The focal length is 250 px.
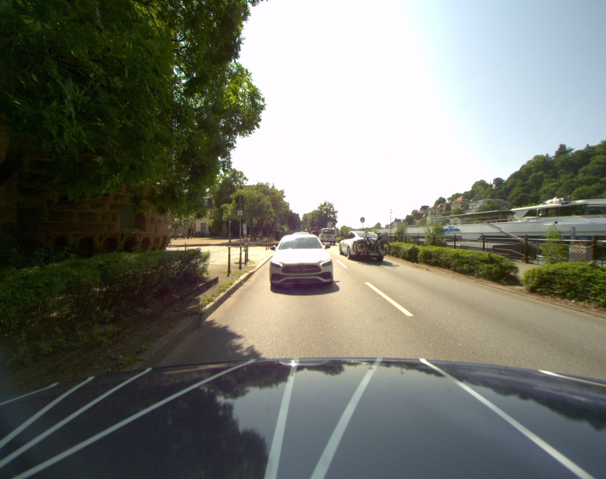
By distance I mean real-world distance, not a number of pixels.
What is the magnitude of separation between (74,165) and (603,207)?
3106 cm

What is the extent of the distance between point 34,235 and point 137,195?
9.03m

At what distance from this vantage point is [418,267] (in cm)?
1212

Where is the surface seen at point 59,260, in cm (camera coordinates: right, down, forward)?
(-722, 60, 708)

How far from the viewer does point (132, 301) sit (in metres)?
3.50

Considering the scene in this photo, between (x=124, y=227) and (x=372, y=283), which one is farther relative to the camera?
(x=124, y=227)

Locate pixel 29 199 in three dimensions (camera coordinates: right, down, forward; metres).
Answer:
(-9.08, -1.32, 7.87)

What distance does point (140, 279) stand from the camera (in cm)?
364

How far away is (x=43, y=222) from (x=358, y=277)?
11028mm

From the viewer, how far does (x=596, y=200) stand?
1868 centimetres

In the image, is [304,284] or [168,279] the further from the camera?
[304,284]

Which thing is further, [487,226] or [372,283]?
[487,226]

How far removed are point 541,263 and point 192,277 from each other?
552 inches

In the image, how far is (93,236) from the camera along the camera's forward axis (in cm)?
899

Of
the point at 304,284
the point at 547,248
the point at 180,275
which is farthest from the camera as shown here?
the point at 547,248

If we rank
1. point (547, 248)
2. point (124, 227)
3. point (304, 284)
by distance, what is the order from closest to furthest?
1. point (304, 284)
2. point (124, 227)
3. point (547, 248)

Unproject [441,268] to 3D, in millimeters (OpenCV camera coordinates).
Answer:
(5886, 1246, 10682)

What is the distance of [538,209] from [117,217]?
104ft

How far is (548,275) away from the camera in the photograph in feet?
20.0

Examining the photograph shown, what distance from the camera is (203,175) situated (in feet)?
16.0

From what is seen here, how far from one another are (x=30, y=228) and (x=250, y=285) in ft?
25.0

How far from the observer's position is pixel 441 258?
34.5 feet

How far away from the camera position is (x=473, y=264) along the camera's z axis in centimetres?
853
